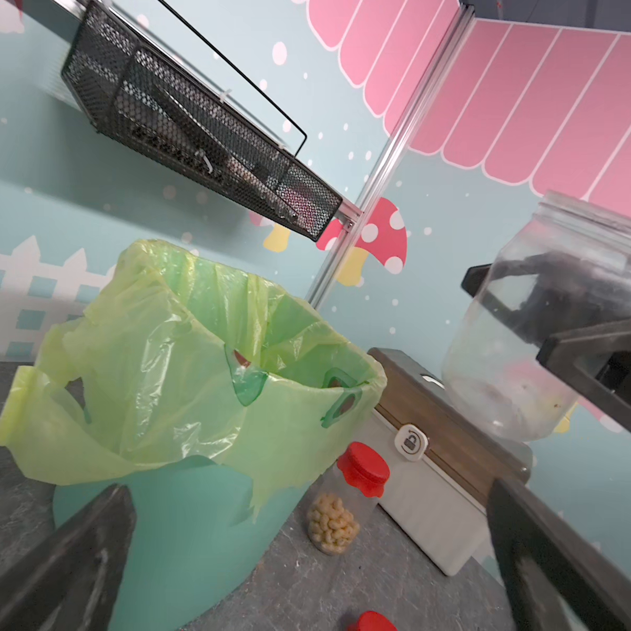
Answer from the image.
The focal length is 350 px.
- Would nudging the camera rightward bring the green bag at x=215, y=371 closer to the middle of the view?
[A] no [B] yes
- [A]
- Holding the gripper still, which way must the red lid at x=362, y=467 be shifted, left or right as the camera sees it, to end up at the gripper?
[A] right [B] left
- [B]
